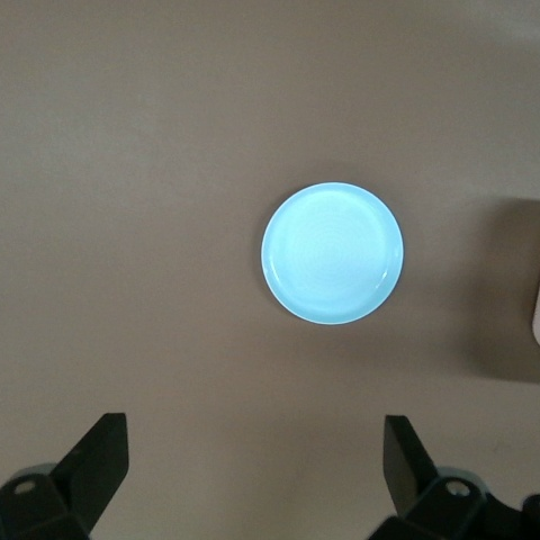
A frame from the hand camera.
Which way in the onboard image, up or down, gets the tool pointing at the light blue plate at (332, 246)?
up
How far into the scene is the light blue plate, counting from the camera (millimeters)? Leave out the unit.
581
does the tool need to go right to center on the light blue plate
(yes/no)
Yes
